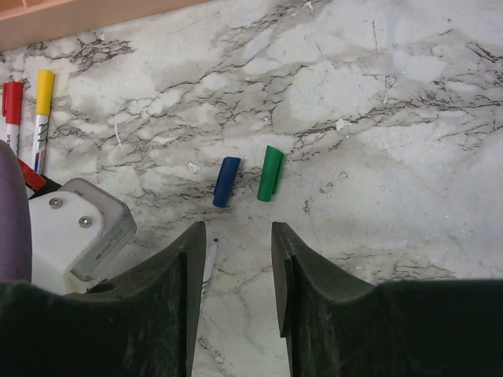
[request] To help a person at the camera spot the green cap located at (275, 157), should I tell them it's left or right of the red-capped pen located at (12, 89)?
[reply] right
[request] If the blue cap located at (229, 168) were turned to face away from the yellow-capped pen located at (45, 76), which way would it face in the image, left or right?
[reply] right
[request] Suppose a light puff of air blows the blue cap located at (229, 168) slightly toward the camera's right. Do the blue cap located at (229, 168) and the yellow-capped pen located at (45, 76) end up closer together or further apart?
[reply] further apart
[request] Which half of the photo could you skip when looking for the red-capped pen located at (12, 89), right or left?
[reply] right
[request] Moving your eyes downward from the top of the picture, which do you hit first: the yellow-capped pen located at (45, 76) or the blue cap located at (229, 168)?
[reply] the yellow-capped pen
